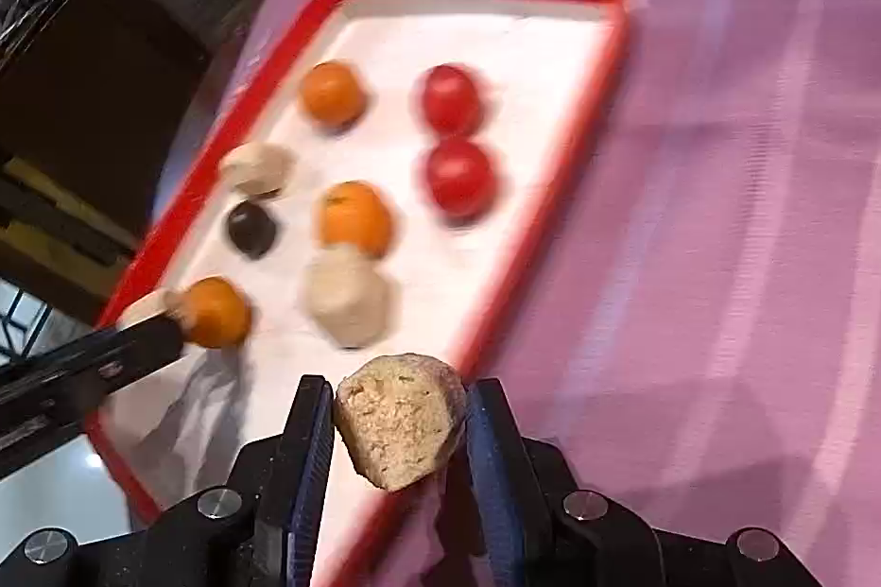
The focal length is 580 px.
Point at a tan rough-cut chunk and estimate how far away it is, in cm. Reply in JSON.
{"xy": [400, 410], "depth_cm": 11.3}
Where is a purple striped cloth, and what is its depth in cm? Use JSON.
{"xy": [820, 300], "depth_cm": 14.7}
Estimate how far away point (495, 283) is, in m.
0.181
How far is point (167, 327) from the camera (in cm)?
20.6
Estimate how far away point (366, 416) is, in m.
0.114
